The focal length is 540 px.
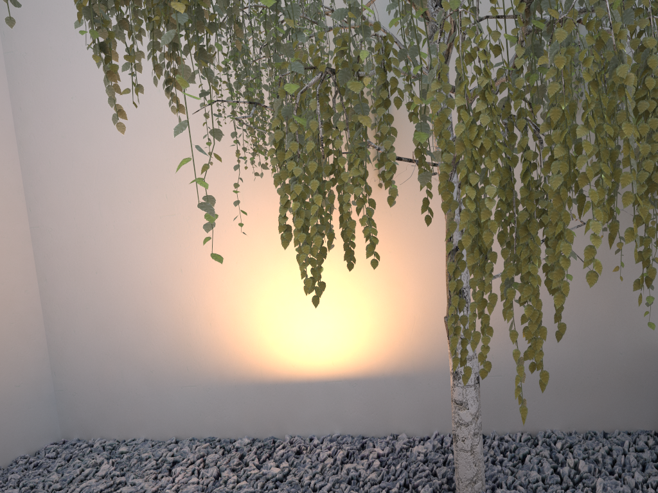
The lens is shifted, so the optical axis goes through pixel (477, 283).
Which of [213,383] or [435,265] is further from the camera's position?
[213,383]

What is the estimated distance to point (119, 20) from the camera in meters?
1.14

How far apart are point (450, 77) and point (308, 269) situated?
1.11 meters

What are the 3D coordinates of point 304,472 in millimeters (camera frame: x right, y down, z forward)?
(-732, 803, 2292)

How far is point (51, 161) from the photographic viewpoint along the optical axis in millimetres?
2750

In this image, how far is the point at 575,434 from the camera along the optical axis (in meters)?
2.45

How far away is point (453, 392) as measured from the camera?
197 centimetres

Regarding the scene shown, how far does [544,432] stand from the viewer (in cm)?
249

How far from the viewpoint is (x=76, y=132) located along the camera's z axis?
271 cm

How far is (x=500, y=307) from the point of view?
249 cm

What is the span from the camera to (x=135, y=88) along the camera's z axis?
120 cm

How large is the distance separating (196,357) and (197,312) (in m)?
0.23

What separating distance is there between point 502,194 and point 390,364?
5.96 ft

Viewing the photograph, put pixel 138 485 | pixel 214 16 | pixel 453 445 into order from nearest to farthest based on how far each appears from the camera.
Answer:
pixel 214 16 → pixel 453 445 → pixel 138 485

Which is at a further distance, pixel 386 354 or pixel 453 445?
pixel 386 354

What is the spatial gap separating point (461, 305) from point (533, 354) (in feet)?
0.69

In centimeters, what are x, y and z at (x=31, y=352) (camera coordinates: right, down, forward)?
(-232, 36, 280)

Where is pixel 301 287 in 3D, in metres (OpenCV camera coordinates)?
(-0.87, 0.02, 2.63)

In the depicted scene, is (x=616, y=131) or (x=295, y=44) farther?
(x=295, y=44)

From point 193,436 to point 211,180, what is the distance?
52.2 inches

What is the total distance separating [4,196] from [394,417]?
2.26 m

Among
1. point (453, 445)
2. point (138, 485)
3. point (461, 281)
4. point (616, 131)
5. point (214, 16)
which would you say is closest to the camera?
point (616, 131)

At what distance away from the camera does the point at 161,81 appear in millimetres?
2607
